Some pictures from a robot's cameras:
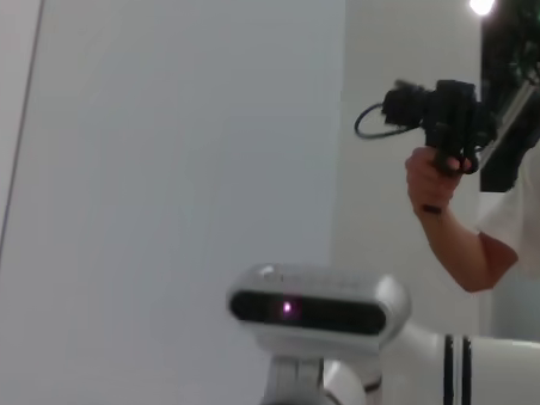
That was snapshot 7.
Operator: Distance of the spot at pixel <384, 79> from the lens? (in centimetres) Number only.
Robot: 194.7
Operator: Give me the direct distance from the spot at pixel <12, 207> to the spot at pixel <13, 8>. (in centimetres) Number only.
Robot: 23.9
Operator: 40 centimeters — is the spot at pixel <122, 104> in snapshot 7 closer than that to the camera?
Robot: no
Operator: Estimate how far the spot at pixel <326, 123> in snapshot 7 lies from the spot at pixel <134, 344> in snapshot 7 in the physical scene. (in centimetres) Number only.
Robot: 35.9
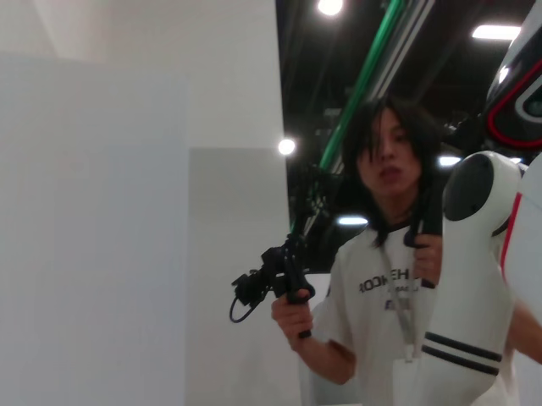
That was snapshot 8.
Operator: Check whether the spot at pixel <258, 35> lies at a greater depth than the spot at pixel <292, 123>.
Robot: no
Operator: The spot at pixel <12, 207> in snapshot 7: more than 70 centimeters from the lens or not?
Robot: yes
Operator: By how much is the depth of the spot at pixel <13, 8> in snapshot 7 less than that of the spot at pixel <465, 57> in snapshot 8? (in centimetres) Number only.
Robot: 334.3
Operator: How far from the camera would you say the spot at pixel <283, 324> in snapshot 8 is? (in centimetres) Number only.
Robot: 107.5
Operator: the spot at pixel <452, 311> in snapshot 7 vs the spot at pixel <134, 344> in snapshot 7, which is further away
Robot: spot at pixel <452, 311> in snapshot 7
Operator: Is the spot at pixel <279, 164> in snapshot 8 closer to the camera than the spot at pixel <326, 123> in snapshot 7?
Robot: no
